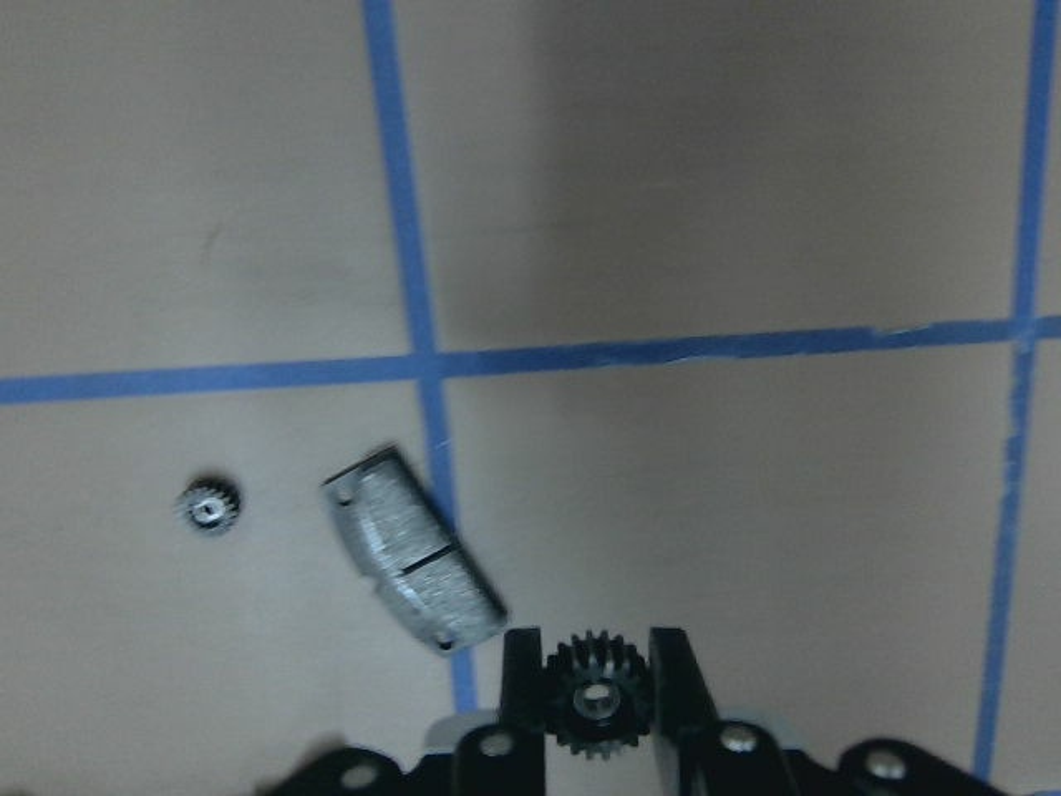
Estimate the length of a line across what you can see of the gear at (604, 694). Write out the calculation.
Physical size ≈ 1.8 cm
Edges: (547, 694), (650, 694)
Size in the image = 650 - 547 = 103 px
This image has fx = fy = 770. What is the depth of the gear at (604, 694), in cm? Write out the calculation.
Distance from the camera = focal length × physical size / size in the image = 770 × 1.8 / 103 = 13.5 cm
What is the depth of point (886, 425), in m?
0.319
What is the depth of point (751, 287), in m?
0.299
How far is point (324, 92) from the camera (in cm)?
26.6
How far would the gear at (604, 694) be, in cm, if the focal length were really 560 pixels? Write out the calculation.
Distance from the camera = focal length × physical size / size in the image = 560 × 1.8 / 103 = 9.8 cm
